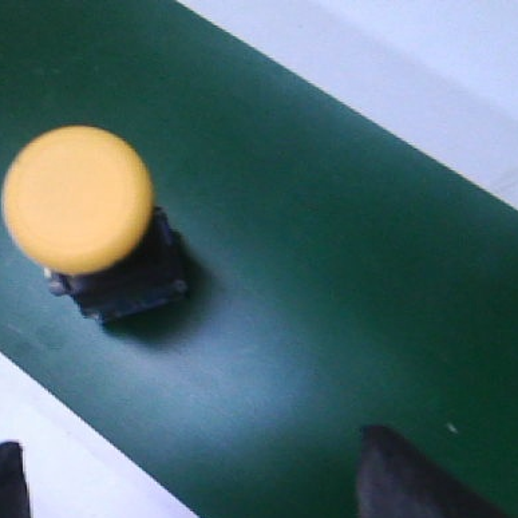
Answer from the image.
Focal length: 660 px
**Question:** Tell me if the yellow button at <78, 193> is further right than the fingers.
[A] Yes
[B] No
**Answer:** B

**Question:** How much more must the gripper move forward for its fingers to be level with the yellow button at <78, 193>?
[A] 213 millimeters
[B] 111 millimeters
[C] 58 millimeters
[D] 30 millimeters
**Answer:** C

